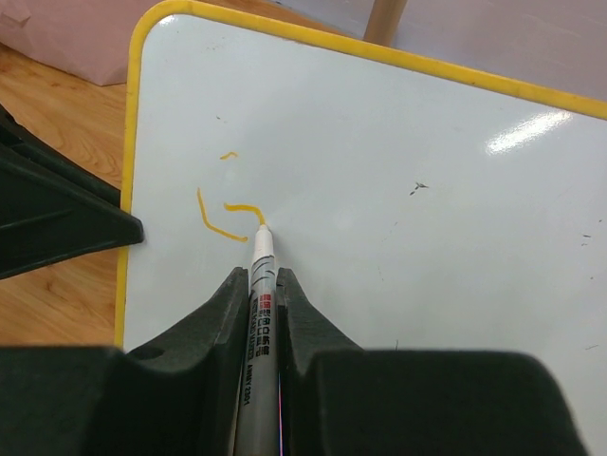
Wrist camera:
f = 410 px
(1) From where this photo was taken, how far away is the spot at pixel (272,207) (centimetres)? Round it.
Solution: 19 centimeters.
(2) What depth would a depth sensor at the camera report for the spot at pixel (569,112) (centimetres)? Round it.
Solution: 16 centimeters.
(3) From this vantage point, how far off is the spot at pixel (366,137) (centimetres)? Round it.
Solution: 17 centimeters.
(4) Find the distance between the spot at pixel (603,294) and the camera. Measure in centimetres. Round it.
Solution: 19 centimeters.
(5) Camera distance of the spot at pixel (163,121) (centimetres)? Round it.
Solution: 18 centimeters.
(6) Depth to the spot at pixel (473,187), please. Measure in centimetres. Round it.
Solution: 18 centimeters.
